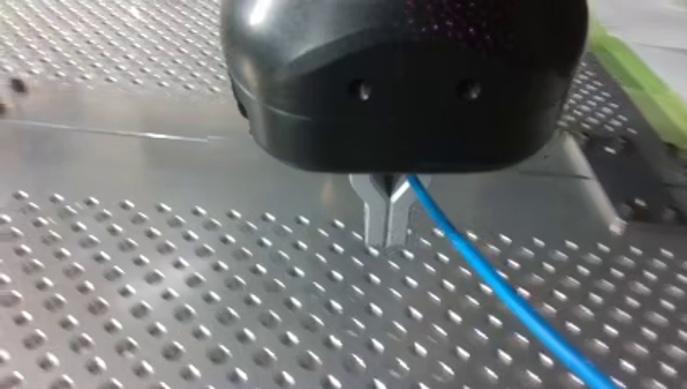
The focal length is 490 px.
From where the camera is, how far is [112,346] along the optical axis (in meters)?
0.218

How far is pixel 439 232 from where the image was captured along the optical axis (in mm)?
294

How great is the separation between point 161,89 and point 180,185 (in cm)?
11.9

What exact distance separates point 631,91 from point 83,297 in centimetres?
47.4

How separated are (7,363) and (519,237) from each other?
10.48 inches

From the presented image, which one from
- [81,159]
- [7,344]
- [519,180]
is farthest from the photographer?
[519,180]

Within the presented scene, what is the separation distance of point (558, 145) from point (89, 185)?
0.328 metres

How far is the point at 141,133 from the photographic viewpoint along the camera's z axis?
0.337 metres

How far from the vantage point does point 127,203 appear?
0.286 meters

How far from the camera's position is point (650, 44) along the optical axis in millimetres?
558

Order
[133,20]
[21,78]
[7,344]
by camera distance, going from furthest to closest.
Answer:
[133,20] > [21,78] > [7,344]

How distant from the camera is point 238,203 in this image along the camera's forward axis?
0.295 m

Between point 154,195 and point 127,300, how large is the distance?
77mm

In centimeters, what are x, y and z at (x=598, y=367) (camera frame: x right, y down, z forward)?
(11.8, 7.4, 23.4)

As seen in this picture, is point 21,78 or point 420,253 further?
point 21,78

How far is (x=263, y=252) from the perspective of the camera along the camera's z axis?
0.268m

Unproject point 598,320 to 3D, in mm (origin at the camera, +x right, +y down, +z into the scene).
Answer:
(128, 57, 254)

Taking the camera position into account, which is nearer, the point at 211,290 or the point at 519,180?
the point at 211,290

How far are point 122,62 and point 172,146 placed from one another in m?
0.131

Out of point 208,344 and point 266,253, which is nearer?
point 208,344

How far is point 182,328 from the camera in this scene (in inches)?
8.97

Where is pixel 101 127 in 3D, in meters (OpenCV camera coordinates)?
(-0.169, -0.057, 0.338)

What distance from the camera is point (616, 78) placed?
18.89 inches
